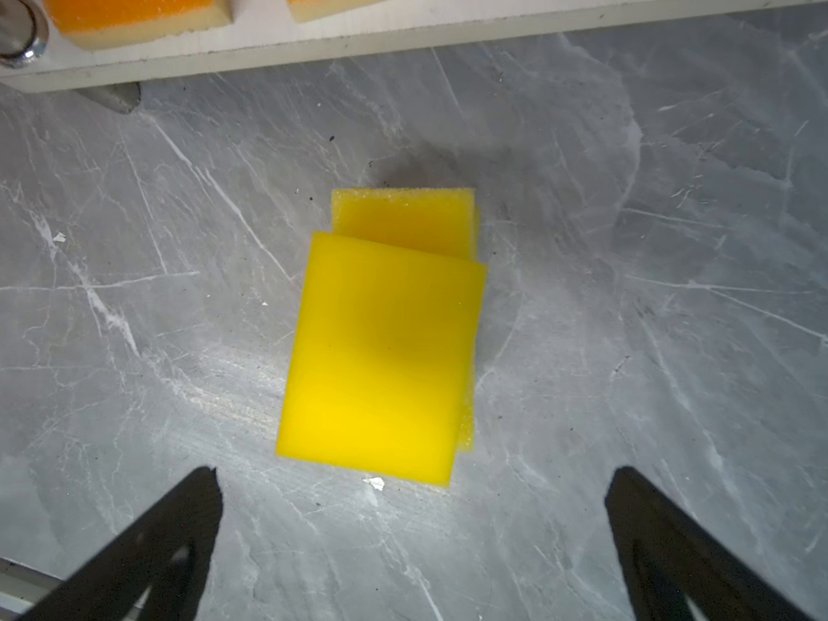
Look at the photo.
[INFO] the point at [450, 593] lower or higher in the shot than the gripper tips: Lower.
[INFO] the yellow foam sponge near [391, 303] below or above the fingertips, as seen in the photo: Above.
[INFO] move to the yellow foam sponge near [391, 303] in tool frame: Left by 0.01 metres, up by 0.01 metres, forward by 0.07 metres.
